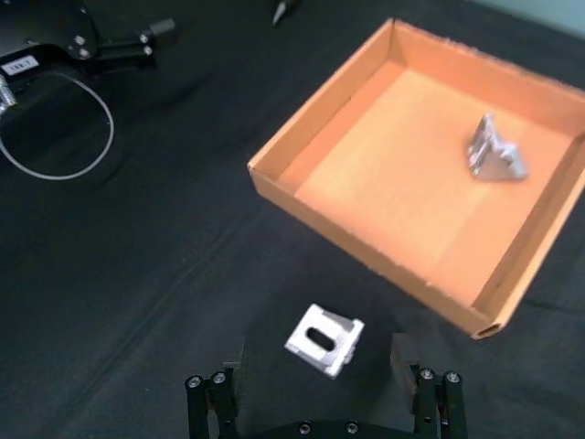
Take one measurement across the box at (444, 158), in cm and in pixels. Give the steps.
Actual span ≈ 20.2 cm
Edge pixels: (328, 80), (557, 234)
Span in the image = √((557 − 328)² + (234 − 80)²) = 276 px
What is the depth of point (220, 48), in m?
0.397
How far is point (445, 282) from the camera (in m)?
0.256
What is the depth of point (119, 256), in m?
0.290
